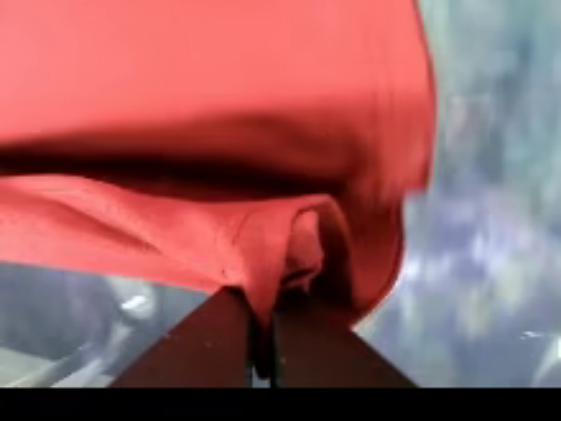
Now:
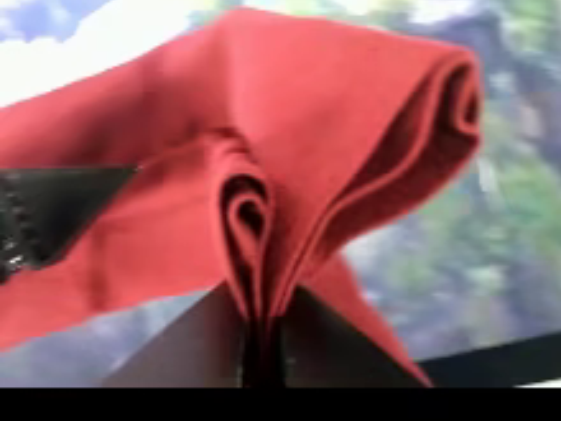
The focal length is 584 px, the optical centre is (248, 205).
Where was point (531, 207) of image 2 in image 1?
out of view
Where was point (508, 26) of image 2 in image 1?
out of view
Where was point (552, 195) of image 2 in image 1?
out of view
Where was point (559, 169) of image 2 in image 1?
out of view
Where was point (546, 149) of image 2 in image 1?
out of view
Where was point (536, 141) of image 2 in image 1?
out of view
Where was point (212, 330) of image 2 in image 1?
on the gripper
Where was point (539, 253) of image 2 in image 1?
out of view
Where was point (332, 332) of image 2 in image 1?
on the gripper
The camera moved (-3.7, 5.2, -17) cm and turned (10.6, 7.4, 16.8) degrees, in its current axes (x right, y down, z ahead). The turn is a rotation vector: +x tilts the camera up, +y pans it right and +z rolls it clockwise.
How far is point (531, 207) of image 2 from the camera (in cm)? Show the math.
Same point in image 1: out of view, so can't triangulate
Estimated depth: about 38.1 cm
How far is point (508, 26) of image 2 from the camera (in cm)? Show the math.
Same point in image 1: out of view, so can't triangulate
Estimated depth: about 36.2 cm
